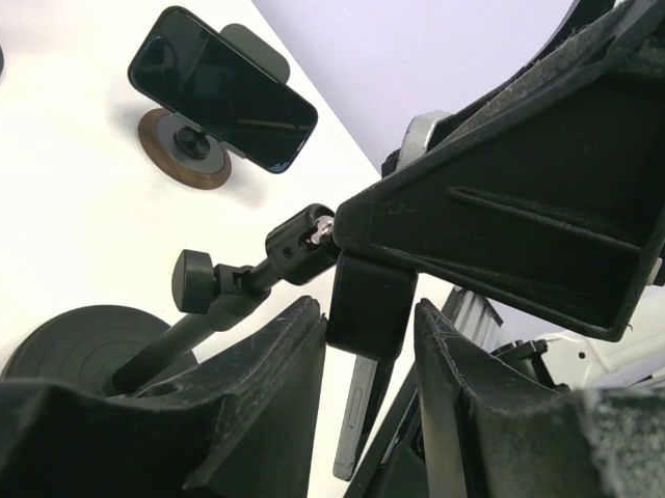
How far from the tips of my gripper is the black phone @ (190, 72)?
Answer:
12.2 inches
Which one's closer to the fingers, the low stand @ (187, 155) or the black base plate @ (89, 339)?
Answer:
The black base plate
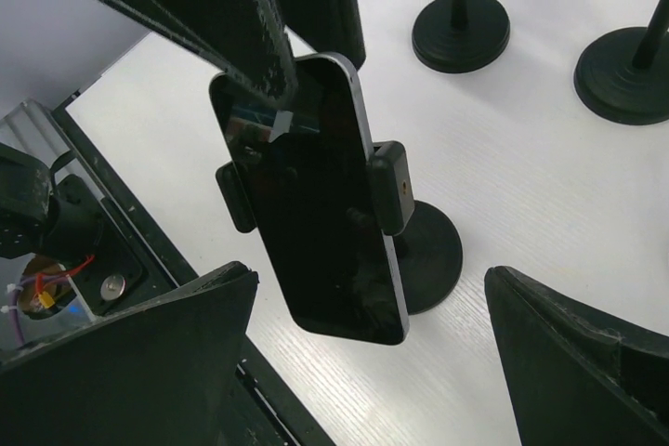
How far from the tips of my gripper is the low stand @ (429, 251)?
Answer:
9.0 inches
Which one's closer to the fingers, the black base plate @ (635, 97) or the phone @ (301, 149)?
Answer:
The phone
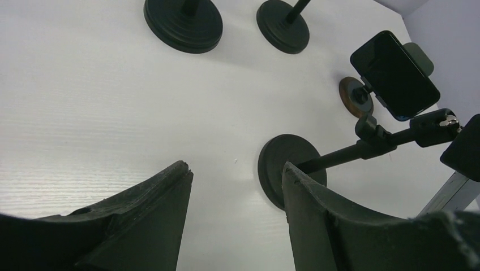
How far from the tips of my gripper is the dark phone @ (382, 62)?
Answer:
15.2 inches
